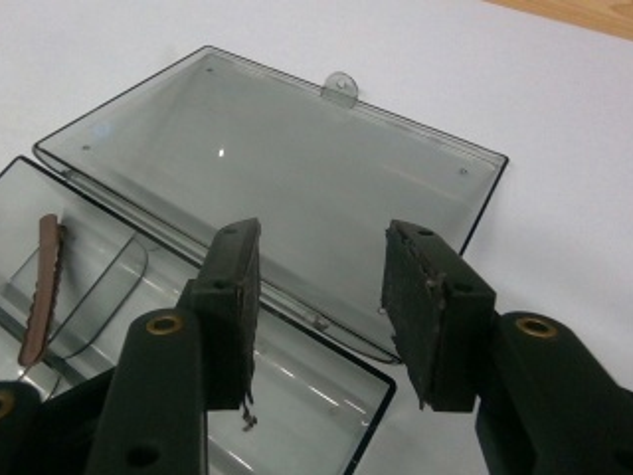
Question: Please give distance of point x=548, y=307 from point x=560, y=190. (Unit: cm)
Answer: About 6 cm.

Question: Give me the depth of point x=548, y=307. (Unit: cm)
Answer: Its depth is about 18 cm.

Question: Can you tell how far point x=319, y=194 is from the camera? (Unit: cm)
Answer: Depth: 21 cm.

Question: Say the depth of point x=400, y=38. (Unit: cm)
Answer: I'd say 25 cm.

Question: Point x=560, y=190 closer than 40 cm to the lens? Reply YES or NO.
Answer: YES

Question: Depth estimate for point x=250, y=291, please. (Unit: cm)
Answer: I'd say 9 cm.

